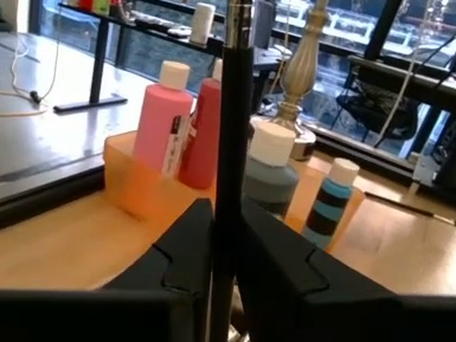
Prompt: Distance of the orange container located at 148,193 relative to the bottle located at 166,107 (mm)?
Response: 92

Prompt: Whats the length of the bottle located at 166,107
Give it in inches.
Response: 4.2

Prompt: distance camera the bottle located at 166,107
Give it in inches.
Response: 14.5

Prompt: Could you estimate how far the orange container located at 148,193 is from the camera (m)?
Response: 0.394

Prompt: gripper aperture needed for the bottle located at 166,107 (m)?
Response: 0.047

